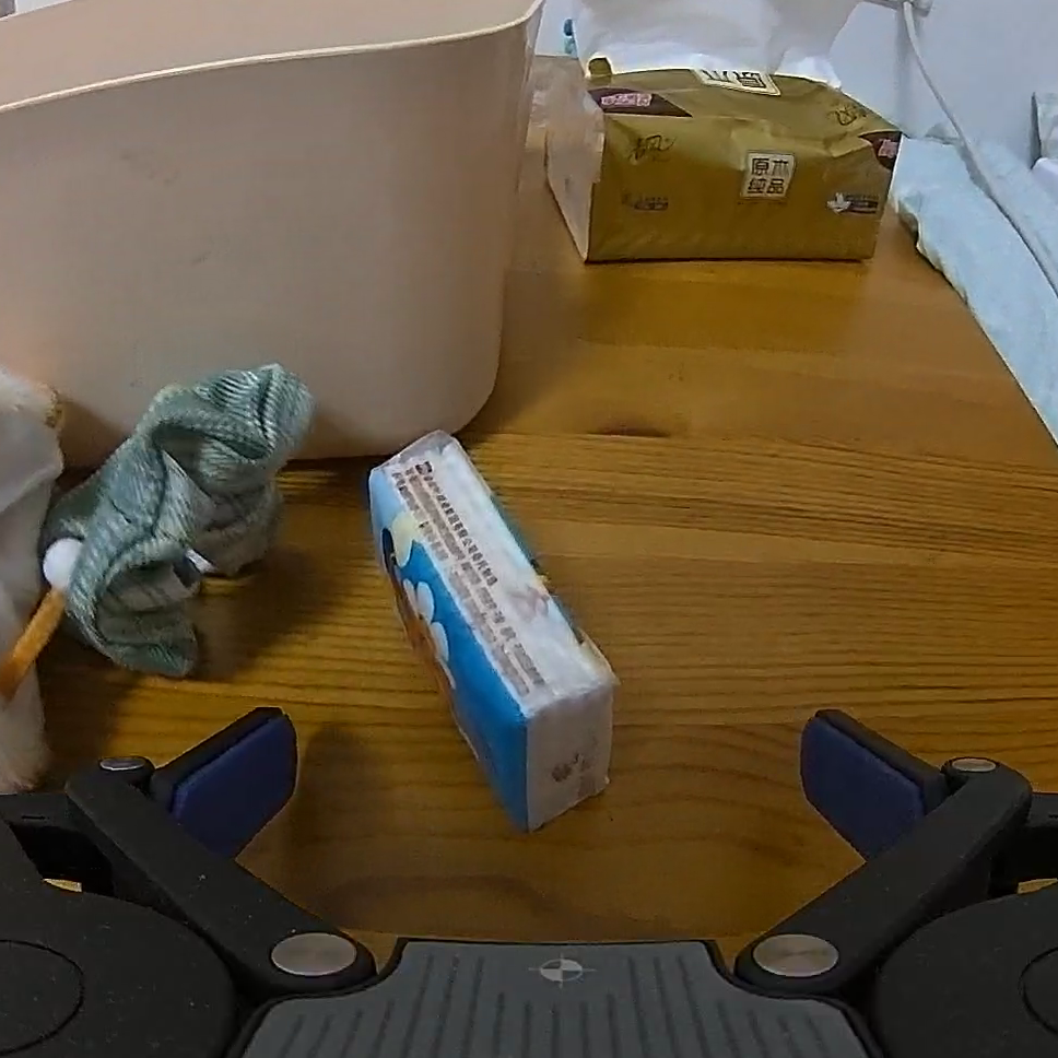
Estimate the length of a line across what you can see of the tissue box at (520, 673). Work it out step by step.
Actual size: about 7.6 cm
Opposite edges: (398, 455), (589, 796)
Size in pixels = sqrt((589 - 398)^2 + (796 - 455)^2) = 391 px
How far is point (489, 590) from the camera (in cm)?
13.9
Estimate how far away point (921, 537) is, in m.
0.220
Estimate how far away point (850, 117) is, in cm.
29.6
